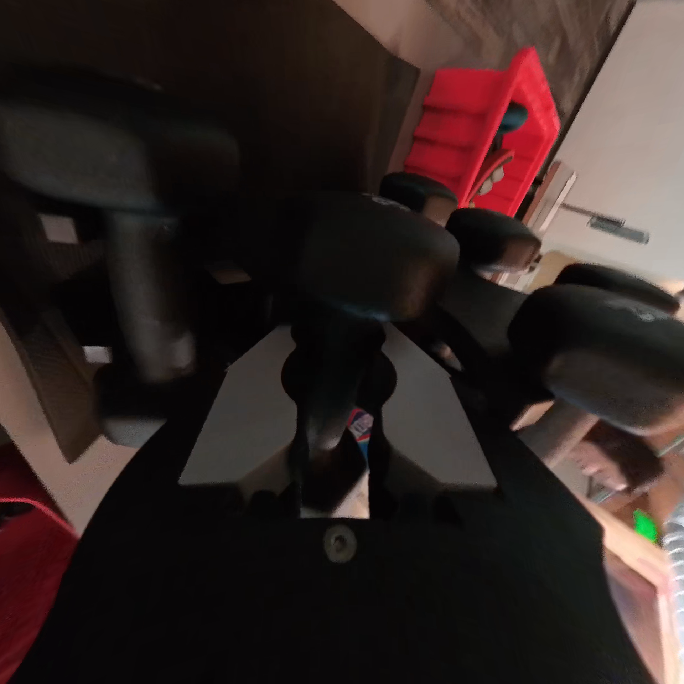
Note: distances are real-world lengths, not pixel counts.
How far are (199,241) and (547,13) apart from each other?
3.072 meters

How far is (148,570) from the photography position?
0.156 ft

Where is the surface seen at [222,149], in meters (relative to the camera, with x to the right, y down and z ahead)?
(-0.047, -0.076, 0.113)

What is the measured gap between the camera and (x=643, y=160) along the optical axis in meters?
3.070

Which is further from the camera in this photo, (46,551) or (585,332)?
(46,551)

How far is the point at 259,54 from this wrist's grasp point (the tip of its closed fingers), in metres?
0.198

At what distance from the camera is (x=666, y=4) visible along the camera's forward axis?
2692mm

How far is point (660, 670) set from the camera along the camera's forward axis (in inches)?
81.70

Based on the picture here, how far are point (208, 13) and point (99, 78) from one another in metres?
0.136

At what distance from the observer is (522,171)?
19.44 inches

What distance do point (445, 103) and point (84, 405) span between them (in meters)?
0.471

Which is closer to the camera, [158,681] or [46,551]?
[158,681]

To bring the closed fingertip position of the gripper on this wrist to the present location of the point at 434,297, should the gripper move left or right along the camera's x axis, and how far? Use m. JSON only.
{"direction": "right", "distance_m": 0.030}

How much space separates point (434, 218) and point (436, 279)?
209mm

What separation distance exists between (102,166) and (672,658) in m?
3.855

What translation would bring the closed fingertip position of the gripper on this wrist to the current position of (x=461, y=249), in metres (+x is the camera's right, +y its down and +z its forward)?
(0.084, -0.051, 0.051)

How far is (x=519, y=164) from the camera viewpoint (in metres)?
0.493

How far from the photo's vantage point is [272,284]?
94 mm

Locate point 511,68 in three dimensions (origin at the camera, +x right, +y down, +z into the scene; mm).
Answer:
(167, -270, 283)

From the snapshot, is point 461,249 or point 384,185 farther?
point 384,185

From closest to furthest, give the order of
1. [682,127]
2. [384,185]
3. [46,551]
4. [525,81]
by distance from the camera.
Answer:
[384,185], [525,81], [46,551], [682,127]

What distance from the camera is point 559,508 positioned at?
58 millimetres

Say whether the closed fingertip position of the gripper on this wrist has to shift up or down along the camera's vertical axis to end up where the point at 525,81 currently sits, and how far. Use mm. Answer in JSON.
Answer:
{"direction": "up", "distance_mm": 264}

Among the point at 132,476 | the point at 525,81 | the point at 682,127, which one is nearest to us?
the point at 132,476

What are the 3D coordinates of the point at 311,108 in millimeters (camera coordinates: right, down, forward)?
(-26, -199, 244)

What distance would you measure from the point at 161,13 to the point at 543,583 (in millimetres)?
277

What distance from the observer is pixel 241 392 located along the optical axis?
0.086 meters
